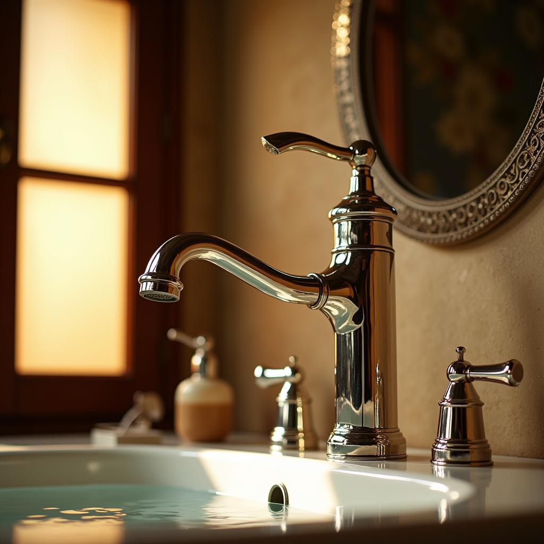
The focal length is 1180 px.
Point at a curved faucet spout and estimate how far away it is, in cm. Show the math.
Location: (227, 260)
Opposite edges: (150, 260), (321, 285)
Apparent size = √((321 - 150)² + (285 - 260)²) = 173 px
Actual size ≈ 15.7 cm
Depth = focal length × actual size / apparent size = 1180 × 15.7 / 173 = 107.1 cm
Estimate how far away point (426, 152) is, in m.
1.273
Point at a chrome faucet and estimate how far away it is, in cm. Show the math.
Location: (326, 292)
Opposite edges: (264, 137), (403, 456)
Apparent size = √((403 - 264)² + (456 - 137)²) = 348 px
Actual size ≈ 33.3 cm
Depth = focal length × actual size / apparent size = 1180 × 33.3 / 348 = 112.9 cm
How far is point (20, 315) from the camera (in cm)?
160.0
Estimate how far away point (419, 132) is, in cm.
128.7
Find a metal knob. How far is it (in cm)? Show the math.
Location: (468, 411)
Opposite edges: (450, 463), (485, 364)
Apparent size = √((485 - 450)² + (463 - 364)²) = 105 px
Actual size ≈ 9.6 cm
Depth = focal length × actual size / apparent size = 1180 × 9.6 / 105 = 107.9 cm
